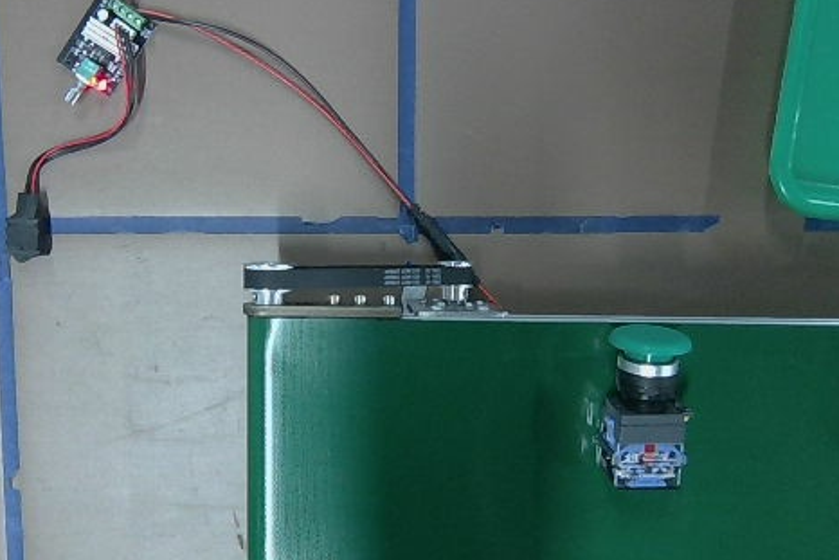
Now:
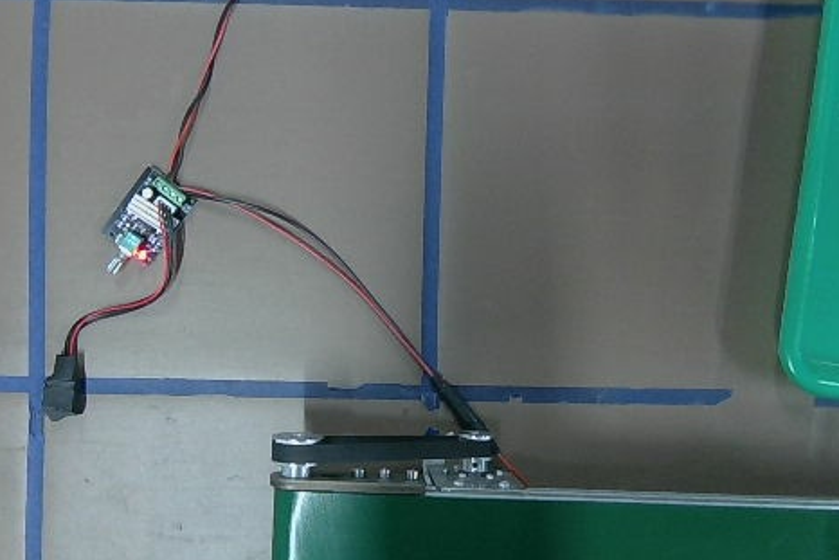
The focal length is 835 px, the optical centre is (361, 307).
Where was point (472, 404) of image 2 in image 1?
[451, 235]
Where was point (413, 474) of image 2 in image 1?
[390, 299]
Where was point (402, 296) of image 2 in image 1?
[377, 125]
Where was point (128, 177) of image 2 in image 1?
[83, 0]
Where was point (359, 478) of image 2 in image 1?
[334, 303]
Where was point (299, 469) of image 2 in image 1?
[272, 295]
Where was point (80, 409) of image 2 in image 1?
[46, 250]
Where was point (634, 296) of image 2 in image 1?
[620, 118]
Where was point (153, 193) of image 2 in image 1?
[109, 15]
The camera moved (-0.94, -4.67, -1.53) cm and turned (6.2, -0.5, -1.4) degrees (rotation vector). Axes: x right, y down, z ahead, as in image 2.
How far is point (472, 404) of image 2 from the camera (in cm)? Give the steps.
Match in image 1: (451, 235)
Lens distortion: small
Corrected for the turn = (451, 235) rotated by (-6.2, 0.5, 1.4) degrees = (459, 328)
Shift in y = 328 − 404 = -76 px
Pixels from centre = 328 − 307 = 21 px
Depth = (focal length × move down − pixels from centre × move ahead) / shift = (835 × (-4.67) − 21 × (-1.53)) / (-76) = (-3899.45 − (-32.13)) / (-76) = -3867.32 / (-76) = 50.9 cm
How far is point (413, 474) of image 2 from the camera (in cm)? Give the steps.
Match in image 1: (390, 299)
Lens distortion: small
Corrected for the turn = (390, 299) rotated by (-6.2, 0.5, 1.4) degrees = (397, 390)
Shift in y = 390 − 474 = -84 px
Pixels from centre = 390 − 307 = 83 px
Depth = (focal length × move down − pixels from centre × move ahead) / shift = (835 × (-4.67) − 83 × (-1.53)) / (-84) = (-3899.45 − (-126.99)) / (-84) = -3772.46 / (-84) = 44.9 cm
